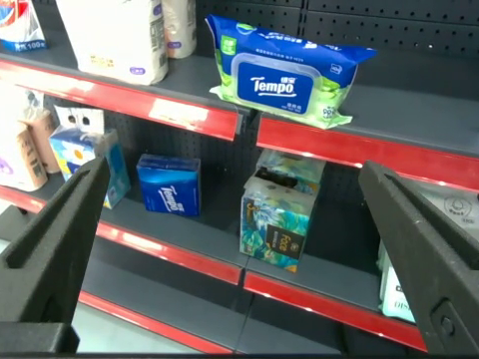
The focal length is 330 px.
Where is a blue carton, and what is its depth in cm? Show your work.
Pixel: (170, 184)
Endpoints: (140, 184), (199, 184)
Size in pixels = 199 − 140 = 59 px
True size ≈ 15.1 cm
Depth = focal length × true size ÷ size in pixels = 330 × 15.1 ÷ 59 = 84.5 cm
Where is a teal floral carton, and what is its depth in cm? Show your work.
Pixel: (281, 215)
Endpoints: (242, 210), (308, 228)
Size in pixels = √((308 − 242)² + (228 − 210)²) = 68 px
True size ≈ 13.4 cm
Depth = focal length × true size ÷ size in pixels = 330 × 13.4 ÷ 68 = 65.0 cm
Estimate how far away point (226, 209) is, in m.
0.879
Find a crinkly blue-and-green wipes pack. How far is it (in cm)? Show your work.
Pixel: (286, 69)
Endpoints: (274, 114), (290, 36)
Size in pixels = √((290 − 274)² + (114 − 36)²) = 80 px
True size ≈ 9.9 cm
Depth = focal length × true size ÷ size in pixels = 330 × 9.9 ÷ 80 = 40.8 cm
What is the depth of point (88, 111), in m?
0.788
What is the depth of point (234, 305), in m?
1.117
